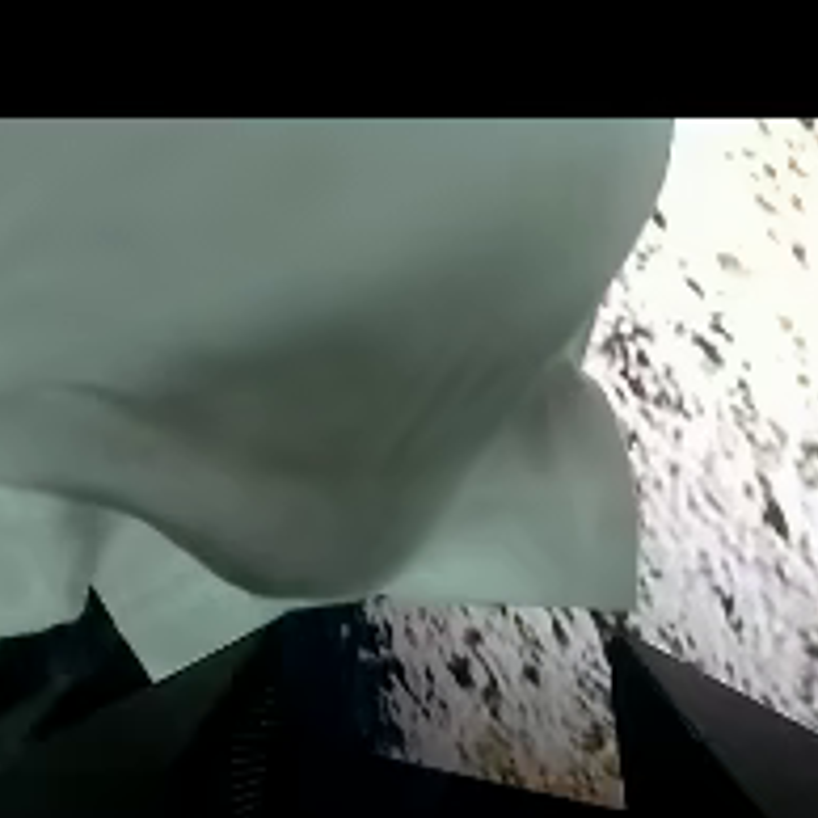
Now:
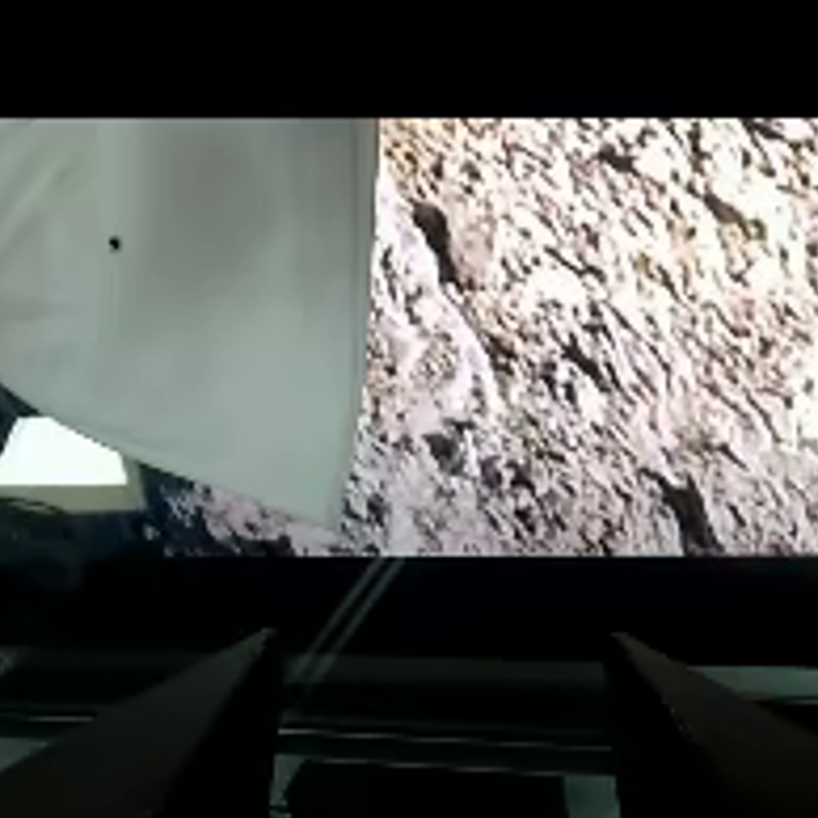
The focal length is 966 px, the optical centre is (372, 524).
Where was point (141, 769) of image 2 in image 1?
on the gripper
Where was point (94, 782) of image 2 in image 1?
on the gripper
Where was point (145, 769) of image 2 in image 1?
on the gripper
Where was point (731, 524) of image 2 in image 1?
out of view
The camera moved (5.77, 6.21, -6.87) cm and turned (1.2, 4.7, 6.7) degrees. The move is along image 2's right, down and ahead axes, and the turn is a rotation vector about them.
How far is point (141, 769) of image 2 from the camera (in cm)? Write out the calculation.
Same point in image 1: it moves with the camera, so can't triangulate
Depth by eye ≈ 12.1 cm
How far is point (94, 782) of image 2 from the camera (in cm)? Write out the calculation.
Same point in image 1: it moves with the camera, so can't triangulate
Depth by eye ≈ 11.1 cm
